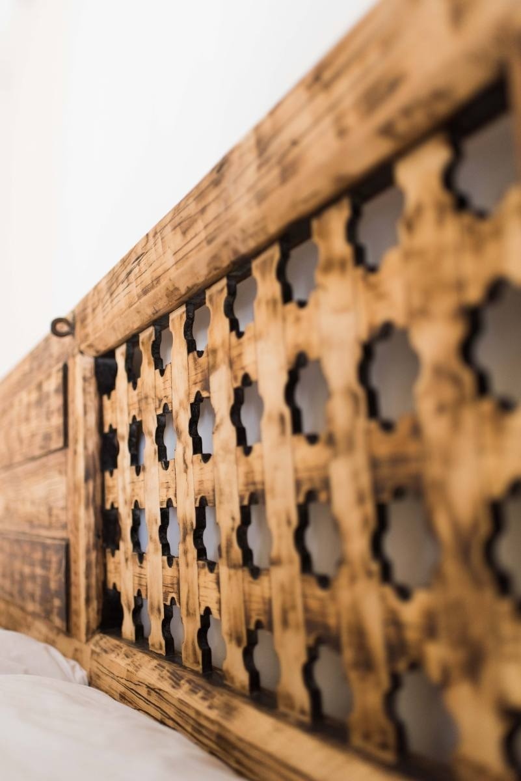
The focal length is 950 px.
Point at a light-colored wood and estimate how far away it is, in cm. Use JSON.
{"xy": [279, 487], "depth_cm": 65.6}
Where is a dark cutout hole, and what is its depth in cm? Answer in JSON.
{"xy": [389, 375], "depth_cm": 64.0}
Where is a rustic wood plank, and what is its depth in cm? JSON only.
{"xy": [352, 489], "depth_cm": 58.8}
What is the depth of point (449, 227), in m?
0.53
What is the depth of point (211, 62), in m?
0.88
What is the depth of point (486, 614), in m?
0.51
